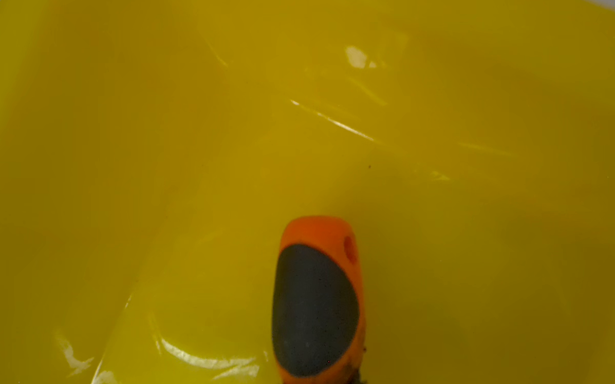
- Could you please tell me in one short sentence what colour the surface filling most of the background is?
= The background surface is yellow.
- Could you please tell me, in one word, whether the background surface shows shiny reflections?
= Yes
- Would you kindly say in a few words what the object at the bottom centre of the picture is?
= An orange and black handle
- How much is the distance from the surface at column 359, row 312 to the point near column 317, row 309? I need it in inches. Leave out the unit.
= 0.4
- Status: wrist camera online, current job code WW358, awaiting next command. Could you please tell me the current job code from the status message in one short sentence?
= The current job code is WW358.
